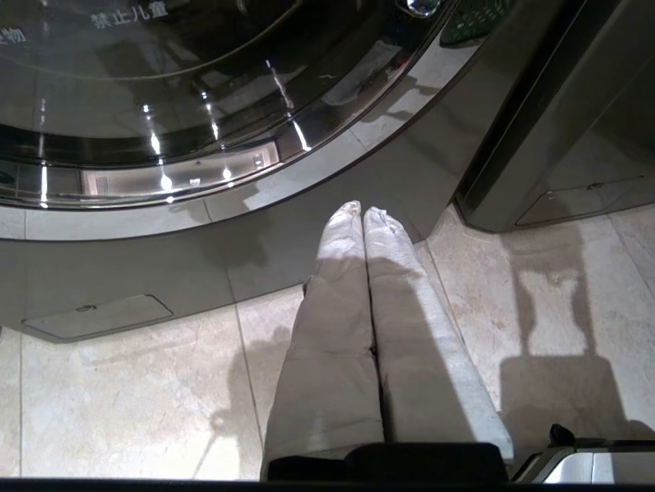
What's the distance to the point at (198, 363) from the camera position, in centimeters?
around 67.3cm
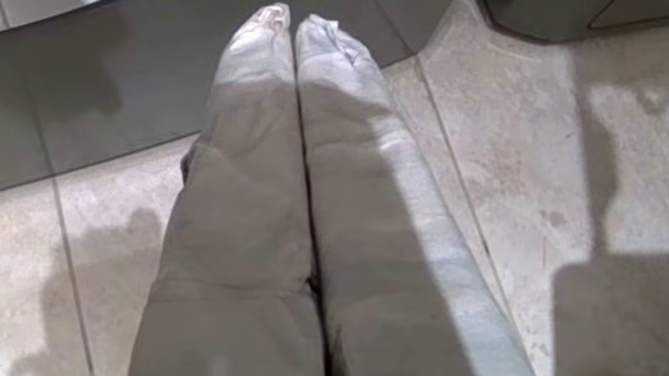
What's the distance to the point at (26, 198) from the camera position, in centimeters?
around 67.1cm
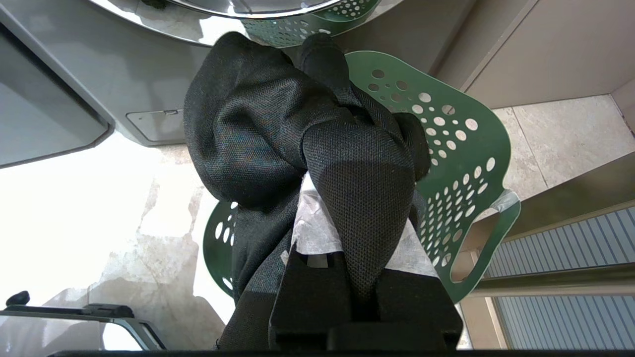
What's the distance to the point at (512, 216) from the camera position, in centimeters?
around 33.6cm
